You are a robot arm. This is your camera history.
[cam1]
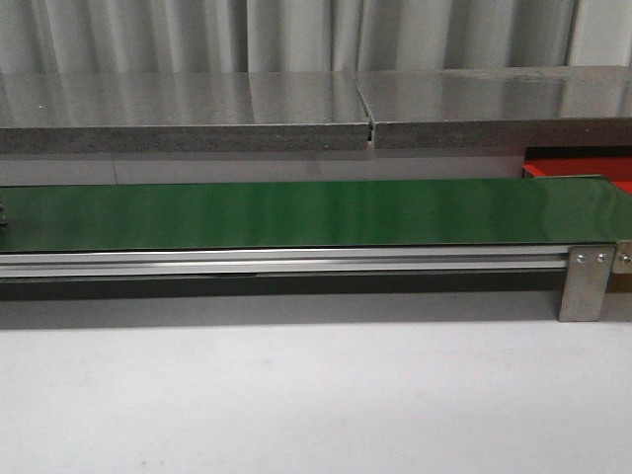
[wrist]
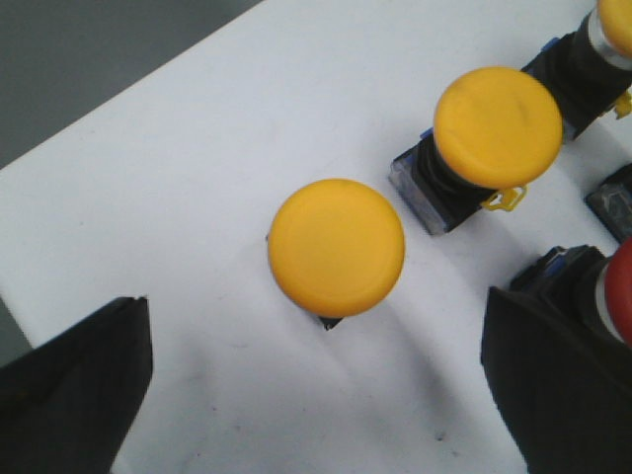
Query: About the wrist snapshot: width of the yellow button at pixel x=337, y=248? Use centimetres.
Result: ~3.8 cm
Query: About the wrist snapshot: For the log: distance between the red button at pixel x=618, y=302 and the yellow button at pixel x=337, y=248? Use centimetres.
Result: ~7.7 cm
